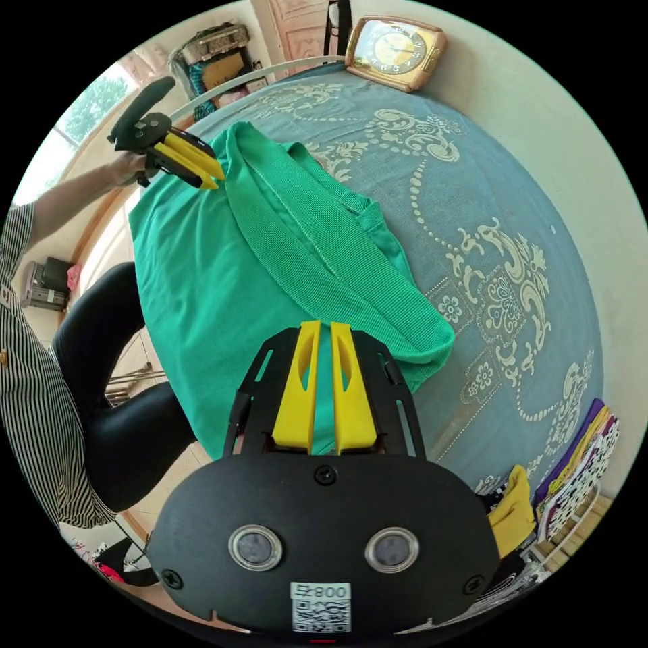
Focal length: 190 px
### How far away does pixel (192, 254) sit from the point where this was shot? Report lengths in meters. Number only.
0.279

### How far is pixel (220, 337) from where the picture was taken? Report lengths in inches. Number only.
10.0

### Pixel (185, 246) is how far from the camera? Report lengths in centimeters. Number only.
28.2

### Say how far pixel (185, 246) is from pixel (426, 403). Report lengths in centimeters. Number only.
50.2

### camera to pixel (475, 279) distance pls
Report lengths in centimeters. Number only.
26.0

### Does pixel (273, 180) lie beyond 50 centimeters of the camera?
no

